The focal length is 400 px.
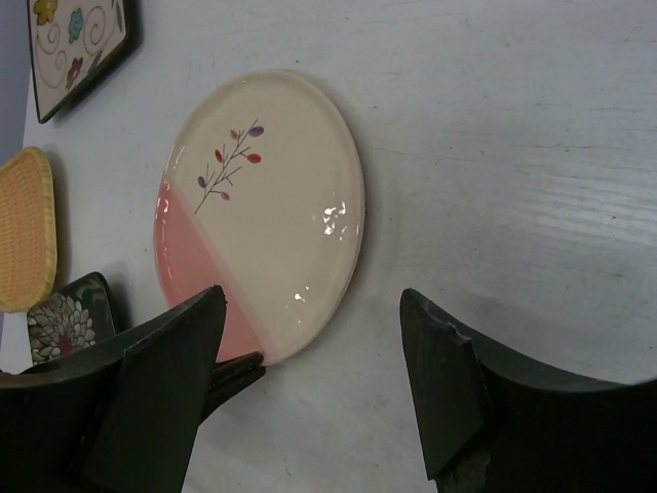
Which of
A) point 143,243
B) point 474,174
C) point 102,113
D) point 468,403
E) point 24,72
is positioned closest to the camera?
point 468,403

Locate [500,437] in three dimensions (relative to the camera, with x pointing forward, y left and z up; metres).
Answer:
(0.065, -0.028, -0.030)

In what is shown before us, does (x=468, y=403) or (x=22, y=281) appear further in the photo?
(x=22, y=281)

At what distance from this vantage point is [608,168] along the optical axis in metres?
0.18

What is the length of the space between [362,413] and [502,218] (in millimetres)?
142

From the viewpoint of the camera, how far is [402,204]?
23.5 cm

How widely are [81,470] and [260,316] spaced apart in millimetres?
217

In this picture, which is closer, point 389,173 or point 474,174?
point 474,174

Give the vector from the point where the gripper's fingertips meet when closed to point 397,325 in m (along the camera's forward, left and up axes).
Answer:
(0.087, -0.047, -0.026)

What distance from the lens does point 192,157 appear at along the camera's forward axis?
0.34 metres

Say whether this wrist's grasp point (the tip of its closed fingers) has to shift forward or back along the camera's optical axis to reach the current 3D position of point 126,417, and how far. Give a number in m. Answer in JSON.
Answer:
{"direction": "back", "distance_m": 0.070}

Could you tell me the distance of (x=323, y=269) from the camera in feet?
0.85

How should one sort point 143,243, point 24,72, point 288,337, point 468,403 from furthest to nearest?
point 24,72
point 143,243
point 288,337
point 468,403

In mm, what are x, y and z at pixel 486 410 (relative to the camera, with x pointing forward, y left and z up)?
(70, -28, -28)

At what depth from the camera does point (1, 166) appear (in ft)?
1.94

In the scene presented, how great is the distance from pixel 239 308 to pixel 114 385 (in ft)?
0.74

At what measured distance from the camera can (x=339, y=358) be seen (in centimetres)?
25.9

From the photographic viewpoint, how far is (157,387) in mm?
93

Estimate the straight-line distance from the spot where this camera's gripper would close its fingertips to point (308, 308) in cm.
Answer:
11.6

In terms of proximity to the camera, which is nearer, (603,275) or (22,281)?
(603,275)

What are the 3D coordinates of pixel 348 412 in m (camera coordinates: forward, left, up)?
(0.255, -0.012, -0.101)

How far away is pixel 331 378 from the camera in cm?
26.3

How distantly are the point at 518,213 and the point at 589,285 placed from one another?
0.05 metres

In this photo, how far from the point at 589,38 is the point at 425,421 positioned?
187 millimetres

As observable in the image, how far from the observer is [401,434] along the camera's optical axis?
0.23 metres

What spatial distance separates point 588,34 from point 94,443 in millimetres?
238

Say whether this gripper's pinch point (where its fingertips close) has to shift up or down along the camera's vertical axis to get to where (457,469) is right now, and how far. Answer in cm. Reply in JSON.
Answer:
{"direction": "down", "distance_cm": 3.0}
